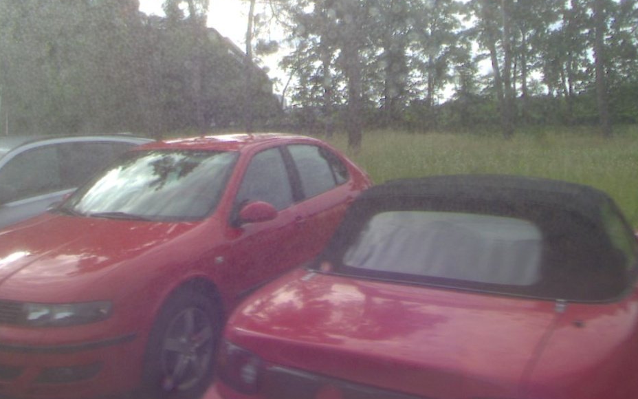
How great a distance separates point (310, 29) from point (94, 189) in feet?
181

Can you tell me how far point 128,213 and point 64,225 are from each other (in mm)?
499

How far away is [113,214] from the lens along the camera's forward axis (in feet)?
14.1

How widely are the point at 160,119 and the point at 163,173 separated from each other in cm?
1126

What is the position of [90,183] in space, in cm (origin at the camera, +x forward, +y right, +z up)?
(502, -174, 12)

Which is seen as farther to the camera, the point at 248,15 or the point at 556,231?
the point at 248,15

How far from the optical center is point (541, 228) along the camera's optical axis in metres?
2.90

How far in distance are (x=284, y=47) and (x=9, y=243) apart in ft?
177

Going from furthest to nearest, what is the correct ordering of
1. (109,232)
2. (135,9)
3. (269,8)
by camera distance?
(269,8) → (135,9) → (109,232)

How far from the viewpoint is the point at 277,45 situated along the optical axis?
58.3m

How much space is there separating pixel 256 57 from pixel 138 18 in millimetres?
39030

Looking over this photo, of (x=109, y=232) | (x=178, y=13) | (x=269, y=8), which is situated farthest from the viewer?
(x=269, y=8)

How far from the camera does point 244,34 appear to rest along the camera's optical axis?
55.7 meters

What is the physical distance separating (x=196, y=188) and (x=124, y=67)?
31.7 ft

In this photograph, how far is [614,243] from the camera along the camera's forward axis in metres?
2.96

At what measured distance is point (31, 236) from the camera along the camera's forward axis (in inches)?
158

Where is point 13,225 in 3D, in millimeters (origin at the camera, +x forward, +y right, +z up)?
(4367, -2030, -169)

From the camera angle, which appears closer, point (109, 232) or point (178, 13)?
point (109, 232)

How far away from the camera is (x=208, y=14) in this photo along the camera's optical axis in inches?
561

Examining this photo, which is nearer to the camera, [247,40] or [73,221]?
[73,221]

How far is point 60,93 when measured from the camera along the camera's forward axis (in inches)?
1121

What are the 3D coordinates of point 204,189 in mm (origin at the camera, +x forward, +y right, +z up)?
(5675, -977, 81)

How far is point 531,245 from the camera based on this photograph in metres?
4.06
